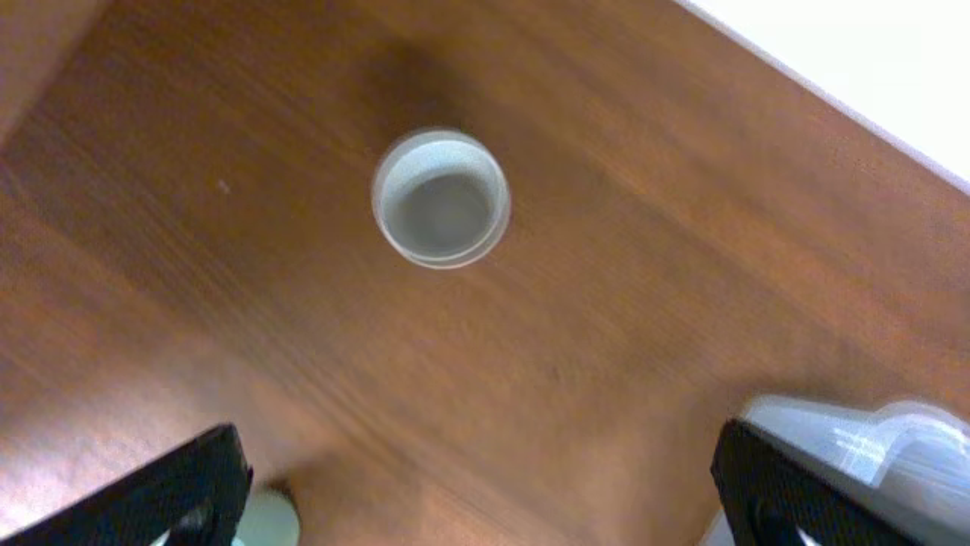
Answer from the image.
(1) which way to nudge the arm for the cup, left or right
Solution: left
(2) how far forward along the gripper's axis is the cup relative to the finger tips
Use inches.
Solution: 11.4
